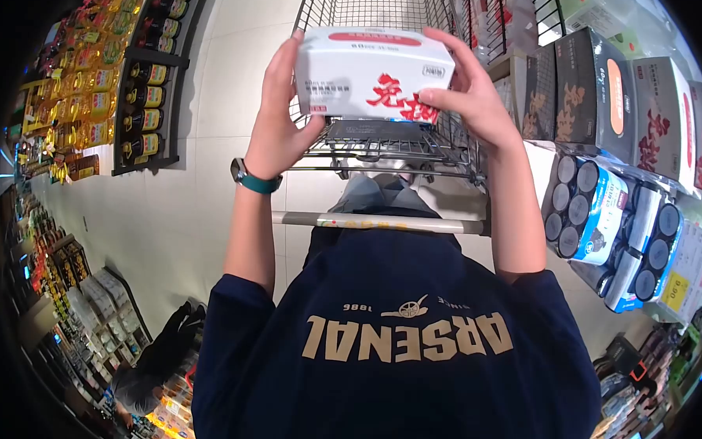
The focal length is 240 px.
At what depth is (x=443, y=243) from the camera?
1.323 ft

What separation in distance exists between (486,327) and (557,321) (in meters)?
0.10

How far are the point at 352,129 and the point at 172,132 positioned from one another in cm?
151.5

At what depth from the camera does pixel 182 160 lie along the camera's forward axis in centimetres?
144.9

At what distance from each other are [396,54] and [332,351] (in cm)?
29.0

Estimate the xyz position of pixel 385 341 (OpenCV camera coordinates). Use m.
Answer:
(0.032, 0.117, 0.211)

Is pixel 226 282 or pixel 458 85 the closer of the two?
pixel 458 85

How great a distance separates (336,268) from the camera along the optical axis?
14.16 inches

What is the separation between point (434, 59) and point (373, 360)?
290mm

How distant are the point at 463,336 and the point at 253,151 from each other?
0.972 ft

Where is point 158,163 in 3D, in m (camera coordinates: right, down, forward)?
(-1.470, -0.435, 1.362)

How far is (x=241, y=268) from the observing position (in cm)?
31.1

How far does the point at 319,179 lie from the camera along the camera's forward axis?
1.35 m

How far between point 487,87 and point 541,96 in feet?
0.43

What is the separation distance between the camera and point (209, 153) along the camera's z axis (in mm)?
1453

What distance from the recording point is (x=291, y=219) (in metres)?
0.47

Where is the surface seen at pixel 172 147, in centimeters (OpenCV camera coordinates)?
(-131.1, -52.8, 134.9)

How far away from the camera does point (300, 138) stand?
0.26m

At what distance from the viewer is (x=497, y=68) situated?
0.35m
